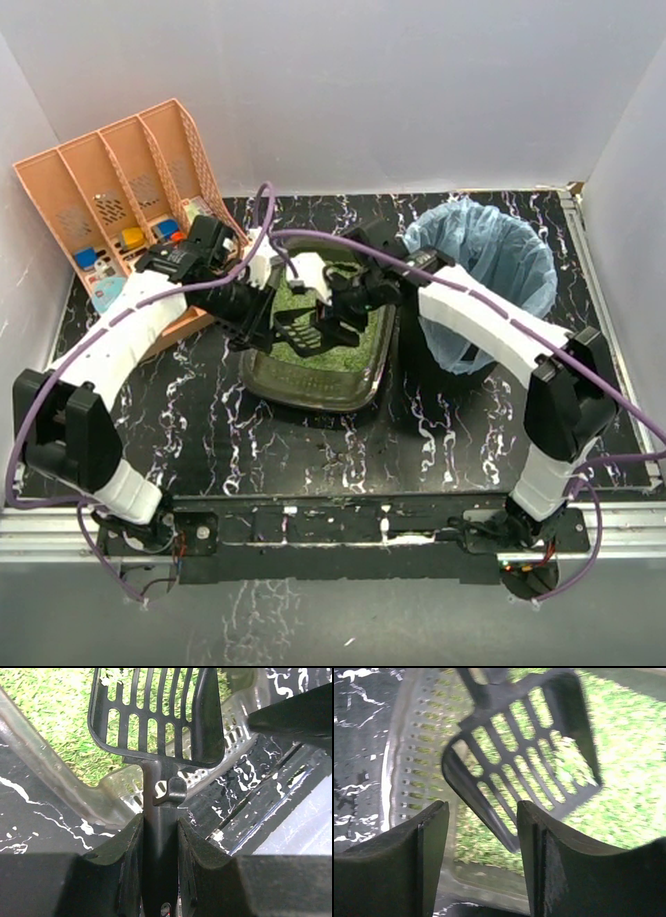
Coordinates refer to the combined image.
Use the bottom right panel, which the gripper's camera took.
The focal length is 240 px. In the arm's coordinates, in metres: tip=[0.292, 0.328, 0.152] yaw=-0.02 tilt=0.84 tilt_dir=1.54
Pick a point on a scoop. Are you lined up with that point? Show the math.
Scoop: at (523, 754)
Going straight down, the gripper lands at: (474, 801)
Gap right in the image ≈ 0.032 m
Gap up in the image ≈ 0.031 m
Image right, in the arm's axes = (cos(yaw), sin(yaw)) = (cos(-0.02), sin(-0.02)) = (1.000, -0.020)
Image up, in the arm's axes = (-sin(yaw), cos(yaw)) = (0.020, 1.000)
Move = gap right * image right + gap up * image up = 0.032 * (1.000, -0.020) + 0.031 * (0.020, 1.000) = (0.033, 0.030) m
Goal = tip + move = (0.292, 0.328) + (0.033, 0.030) = (0.325, 0.358) m
Length of the move = sqrt(0.033^2 + 0.030^2) = 0.045 m
Lined up (within 0.02 m)? 0.045 >= 0.02, so no
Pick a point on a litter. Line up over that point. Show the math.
Litter: at (638, 779)
Going straight down, the gripper lands at: (474, 801)
Gap right in the image ≈ 0.187 m
Gap up in the image ≈ 0.008 m
Image right, in the arm's axes = (cos(yaw), sin(yaw)) = (cos(-0.02), sin(-0.02)) = (1.000, -0.020)
Image up, in the arm's axes = (-sin(yaw), cos(yaw)) = (0.020, 1.000)
Move = gap right * image right + gap up * image up = 0.187 * (1.000, -0.020) + 0.008 * (0.020, 1.000) = (0.187, 0.004) m
Goal = tip + move = (0.292, 0.328) + (0.187, 0.004) = (0.479, 0.332) m
Length of the move = sqrt(0.187^2 + 0.004^2) = 0.187 m
Lined up before moving (within 0.02 m)? 0.187 >= 0.02, so no
